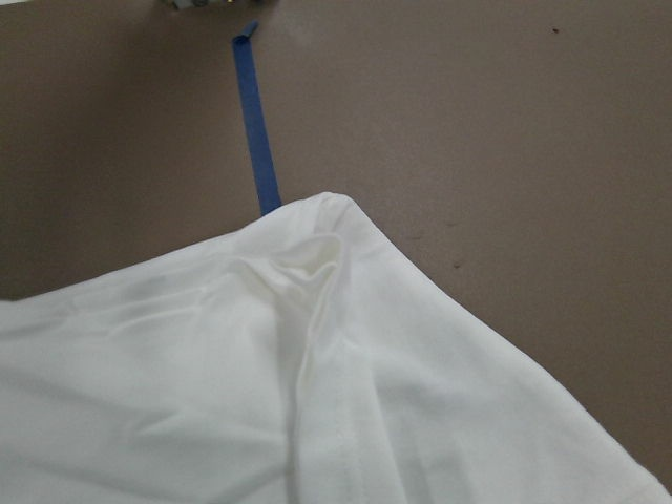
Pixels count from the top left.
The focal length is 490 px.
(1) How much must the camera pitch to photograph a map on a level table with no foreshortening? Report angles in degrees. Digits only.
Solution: 28
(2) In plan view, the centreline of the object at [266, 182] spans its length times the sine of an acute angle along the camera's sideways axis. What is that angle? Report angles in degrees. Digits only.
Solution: 14
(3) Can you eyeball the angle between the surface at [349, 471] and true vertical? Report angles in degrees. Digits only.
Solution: 88
